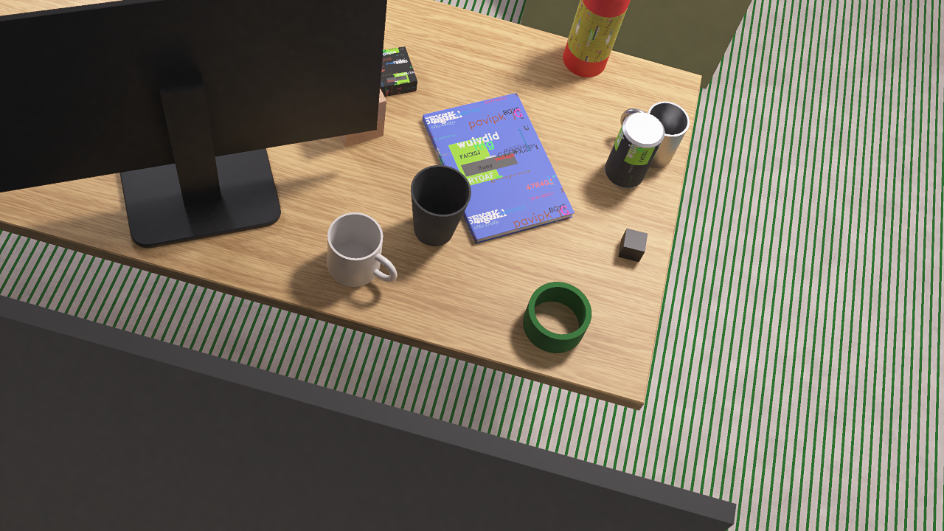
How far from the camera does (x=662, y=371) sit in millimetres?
2553

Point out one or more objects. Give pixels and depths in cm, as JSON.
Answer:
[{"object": "book", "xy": [498, 167], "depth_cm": 165.4}]

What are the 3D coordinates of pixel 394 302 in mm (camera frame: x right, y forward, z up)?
(-113, 1533, -55)

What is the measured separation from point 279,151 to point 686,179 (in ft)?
4.903

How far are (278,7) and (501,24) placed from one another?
61.6 centimetres

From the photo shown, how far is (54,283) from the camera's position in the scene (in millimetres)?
2458

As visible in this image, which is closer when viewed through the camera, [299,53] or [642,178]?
[299,53]

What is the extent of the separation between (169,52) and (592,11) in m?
0.682

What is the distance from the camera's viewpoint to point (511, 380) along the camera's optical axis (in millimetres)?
2489

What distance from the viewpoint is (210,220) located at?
1.547 meters

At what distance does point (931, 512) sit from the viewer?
246.7cm

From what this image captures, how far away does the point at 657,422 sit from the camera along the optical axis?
8.159 ft

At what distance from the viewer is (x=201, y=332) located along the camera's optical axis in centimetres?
244.6

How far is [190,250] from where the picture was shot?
1.531 meters

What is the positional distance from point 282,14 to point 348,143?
37.4 centimetres

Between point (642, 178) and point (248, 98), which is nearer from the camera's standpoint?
point (248, 98)

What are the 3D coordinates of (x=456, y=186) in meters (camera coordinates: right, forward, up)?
(-0.022, 1.546, 0.116)
